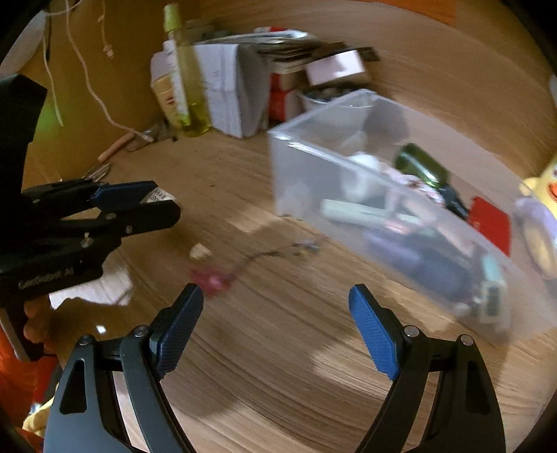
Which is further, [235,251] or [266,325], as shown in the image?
[235,251]

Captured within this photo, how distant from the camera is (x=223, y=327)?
0.128m

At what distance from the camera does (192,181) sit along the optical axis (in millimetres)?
221

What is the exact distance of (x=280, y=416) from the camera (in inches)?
3.57

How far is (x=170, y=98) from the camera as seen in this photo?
0.258 m

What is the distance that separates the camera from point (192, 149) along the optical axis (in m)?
0.266

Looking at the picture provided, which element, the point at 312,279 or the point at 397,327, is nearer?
the point at 397,327

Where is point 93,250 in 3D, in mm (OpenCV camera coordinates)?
(-82, 8, 71)

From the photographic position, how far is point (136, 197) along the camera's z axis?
0.144 metres

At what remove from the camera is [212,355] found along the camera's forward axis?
4.56 inches

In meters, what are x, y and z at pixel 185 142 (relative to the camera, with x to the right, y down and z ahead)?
(-0.133, -0.132, 0.282)

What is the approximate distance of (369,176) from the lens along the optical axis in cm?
9.9

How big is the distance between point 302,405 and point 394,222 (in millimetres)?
120

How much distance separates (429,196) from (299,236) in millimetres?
120

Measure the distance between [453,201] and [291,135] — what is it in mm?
158

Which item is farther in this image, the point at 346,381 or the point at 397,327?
the point at 346,381

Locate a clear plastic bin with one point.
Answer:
[313,174]

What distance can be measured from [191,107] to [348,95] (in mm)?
218

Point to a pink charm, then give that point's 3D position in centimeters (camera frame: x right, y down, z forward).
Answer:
(216, 278), at (-4.2, 3.4, 15.0)
